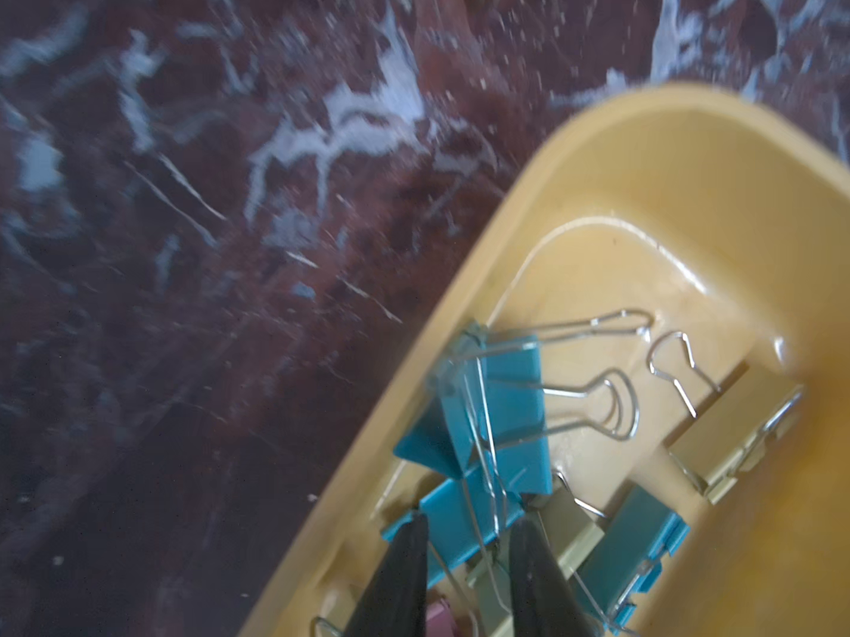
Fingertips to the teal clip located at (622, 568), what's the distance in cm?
8.2 cm
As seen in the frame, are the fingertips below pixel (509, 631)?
no
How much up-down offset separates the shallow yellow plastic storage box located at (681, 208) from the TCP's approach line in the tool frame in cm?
5.4 cm up
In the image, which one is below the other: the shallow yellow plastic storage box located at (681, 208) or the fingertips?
the fingertips
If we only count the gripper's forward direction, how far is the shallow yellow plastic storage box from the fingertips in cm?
8.6 cm
